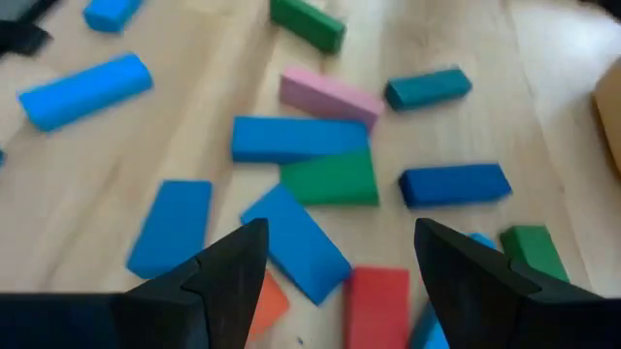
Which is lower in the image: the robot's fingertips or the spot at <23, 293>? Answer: The spot at <23, 293>
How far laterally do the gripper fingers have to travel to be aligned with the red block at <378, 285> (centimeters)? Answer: Right 2.2 cm
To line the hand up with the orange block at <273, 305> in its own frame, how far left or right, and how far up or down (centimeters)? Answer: Left 3.0 cm; down 6.0 cm
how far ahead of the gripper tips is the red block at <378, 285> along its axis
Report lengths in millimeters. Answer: Roughly 29 mm
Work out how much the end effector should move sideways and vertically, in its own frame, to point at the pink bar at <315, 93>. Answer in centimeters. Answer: Left 0.9 cm; up 3.2 cm
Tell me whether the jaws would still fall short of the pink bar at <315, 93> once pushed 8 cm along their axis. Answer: Yep
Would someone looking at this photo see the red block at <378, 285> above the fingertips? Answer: Nope
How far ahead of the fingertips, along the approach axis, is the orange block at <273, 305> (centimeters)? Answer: Roughly 2.7 cm
